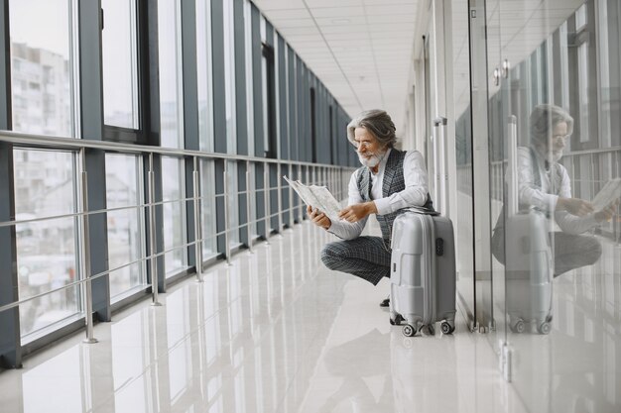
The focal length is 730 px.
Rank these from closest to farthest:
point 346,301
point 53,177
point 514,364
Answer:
point 514,364
point 53,177
point 346,301

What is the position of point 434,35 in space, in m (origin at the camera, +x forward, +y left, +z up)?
(4.35, -0.75, 1.03)

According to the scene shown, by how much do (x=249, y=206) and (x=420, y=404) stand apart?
12.3ft

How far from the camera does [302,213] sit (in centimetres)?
877

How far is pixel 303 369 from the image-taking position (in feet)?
7.12

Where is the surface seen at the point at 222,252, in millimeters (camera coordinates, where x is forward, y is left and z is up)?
(5180, 625, -325)

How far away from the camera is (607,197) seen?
1158 mm

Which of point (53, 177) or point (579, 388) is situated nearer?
point (579, 388)

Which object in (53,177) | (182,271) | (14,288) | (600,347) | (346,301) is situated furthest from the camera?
(182,271)

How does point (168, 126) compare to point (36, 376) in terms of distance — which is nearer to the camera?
point (36, 376)

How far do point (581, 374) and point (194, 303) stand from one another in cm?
233

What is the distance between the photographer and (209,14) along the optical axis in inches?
214

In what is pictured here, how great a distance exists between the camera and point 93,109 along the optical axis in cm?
305

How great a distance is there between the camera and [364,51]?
28.8 ft

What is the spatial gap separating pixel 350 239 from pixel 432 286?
0.53 metres

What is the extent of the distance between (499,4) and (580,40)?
2.60 ft

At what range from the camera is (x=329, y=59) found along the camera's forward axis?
957 centimetres

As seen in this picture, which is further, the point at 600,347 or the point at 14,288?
the point at 14,288

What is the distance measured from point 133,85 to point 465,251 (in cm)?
197

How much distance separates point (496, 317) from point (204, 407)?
958mm

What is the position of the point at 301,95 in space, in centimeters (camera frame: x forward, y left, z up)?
(997, 13, 152)

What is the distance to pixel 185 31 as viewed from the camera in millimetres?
4566

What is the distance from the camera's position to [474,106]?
2.58 metres
